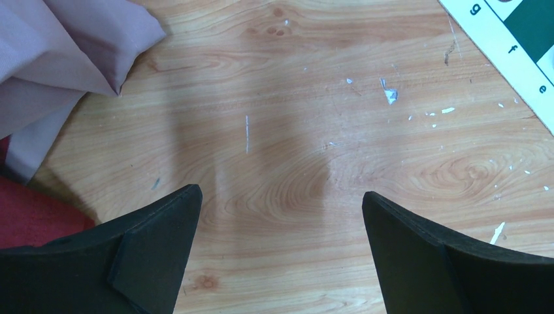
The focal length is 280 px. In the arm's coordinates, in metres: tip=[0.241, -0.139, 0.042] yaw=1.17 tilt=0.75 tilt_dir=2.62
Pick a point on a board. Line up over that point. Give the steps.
Board: pixel (508, 25)
Spot straight below the gripper: (275, 181)
Offset right in the image ≈ 0.148 m
Offset up in the image ≈ 0.102 m
Image right, in the arm's axes = (cos(yaw), sin(yaw)) = (cos(1.17), sin(1.17)) = (0.390, 0.921)
Image up, in the arm's axes = (-sin(yaw), cos(yaw)) = (-0.921, 0.390)
Move = offset right × image right + offset up × image up = 0.148 × (0.390, 0.921) + 0.102 × (-0.921, 0.390) = (-0.036, 0.176) m
Target = tip + move = (0.241, -0.139) + (-0.036, 0.176) = (0.205, 0.037) m
Length of the move = √((-0.036)² + 0.176²) = 0.180 m
Lined up already (within 0.02 m)? 0.180 ≥ 0.02, so no
